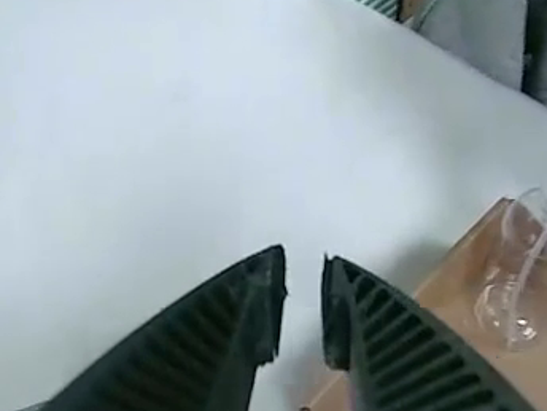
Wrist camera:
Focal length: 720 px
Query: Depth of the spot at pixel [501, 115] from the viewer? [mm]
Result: Roughly 456 mm.
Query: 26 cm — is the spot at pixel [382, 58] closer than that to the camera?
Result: Nope.
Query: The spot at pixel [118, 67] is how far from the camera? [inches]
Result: Roughly 19.1 in.
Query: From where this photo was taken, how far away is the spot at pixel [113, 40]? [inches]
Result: Roughly 19.6 in.
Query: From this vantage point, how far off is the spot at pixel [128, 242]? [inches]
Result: Roughly 16.0 in.
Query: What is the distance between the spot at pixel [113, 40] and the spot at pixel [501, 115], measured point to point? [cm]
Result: Roughly 26.8 cm.
